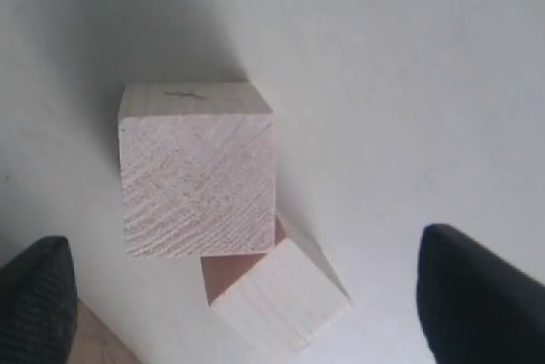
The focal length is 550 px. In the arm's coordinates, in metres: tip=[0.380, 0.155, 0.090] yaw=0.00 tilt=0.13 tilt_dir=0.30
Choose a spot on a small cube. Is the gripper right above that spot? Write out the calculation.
Small cube: pixel (279, 296)
Going straight down, the gripper lands at: (216, 167)
Error right in the image ≈ 0.025 m
Error up in the image ≈ -0.056 m
Image right, in the arm's axes = (cos(yaw), sin(yaw)) = (cos(0.00), sin(0.00)) = (1.000, 0.000)
Image up, in the arm's axes = (-sin(yaw), cos(yaw)) = (0.000, 1.000)
Move = error right × image right + error up × image up = 0.025 × (1.000, 0.000) + (-0.056) × (0.000, 1.000) = (0.025, -0.056) m
New position = tip + move = (0.380, 0.155) + (0.025, -0.056) = (0.405, 0.099) m
Length of the move = √(0.025² + (-0.056)²) = 0.061 m
Lined up (within 0.02 m)? 0.061 ≥ 0.02, so no
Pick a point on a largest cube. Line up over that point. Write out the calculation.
Largest cube: pixel (197, 151)
Going straight down, the gripper lands at: (216, 167)
Error right in the image ≈ -0.006 m
Error up in the image ≈ 0.005 m
Image right, in the arm's axes = (cos(yaw), sin(yaw)) = (cos(0.00), sin(0.00)) = (1.000, 0.000)
Image up, in the arm's axes = (-sin(yaw), cos(yaw)) = (0.000, 1.000)
Move = error right × image right + error up × image up = -0.006 × (1.000, 0.000) + 0.005 × (0.000, 1.000) = (-0.006, 0.005) m
New position = tip + move = (0.380, 0.155) + (-0.006, 0.005) = (0.374, 0.160) m
Length of the move = √((-0.006)² + 0.005²) = 0.008 m
Lined up already (within 0.02 m)? 0.008 < 0.02, so yes
